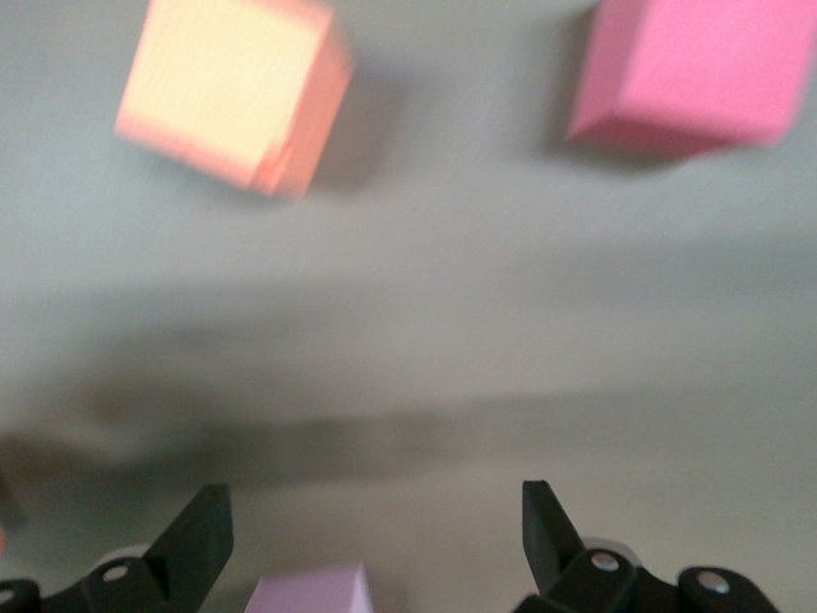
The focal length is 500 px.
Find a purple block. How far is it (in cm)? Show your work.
Pixel: (313, 591)
Edge pixels: (255, 588), (368, 588)
Span in pixels = 368 − 255 = 113 px
Physical span ≈ 6.3 cm
Depth = focal length × physical span / span in pixels = 500 × 6.3 / 113 = 27.9 cm
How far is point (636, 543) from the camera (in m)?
0.270
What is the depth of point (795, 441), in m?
0.256
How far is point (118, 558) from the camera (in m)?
0.107
